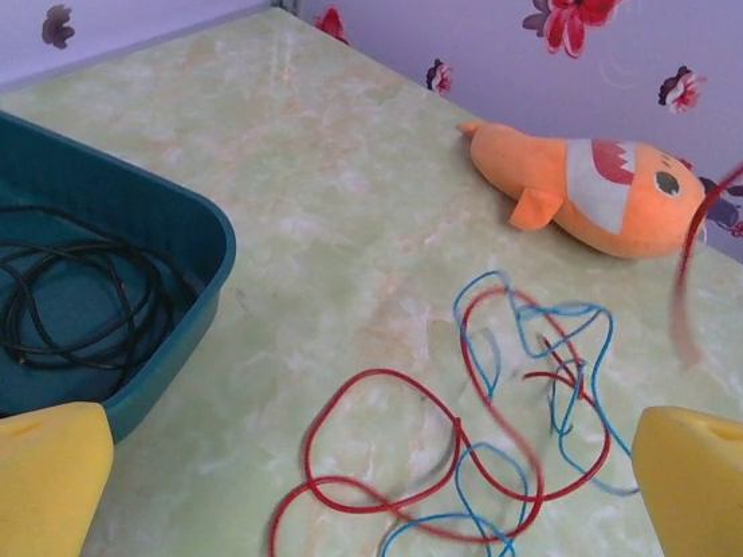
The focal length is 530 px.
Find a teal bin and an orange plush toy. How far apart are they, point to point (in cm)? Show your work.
Teal bin: pixel (83, 267), depth ~ 34.5 cm
Orange plush toy: pixel (625, 197), depth ~ 40.3 cm
Offset in the image plane ~ 38.9 cm
Depth offset = 40.3 - 34.5 = 5.8 cm
Distance = sqrt(offset in the image plane**2 + depth offset**2) = sqrt(38.9**2 + 5.8**2) = 39.3 cm
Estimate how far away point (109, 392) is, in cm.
29.3
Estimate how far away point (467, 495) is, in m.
0.30
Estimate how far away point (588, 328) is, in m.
0.41
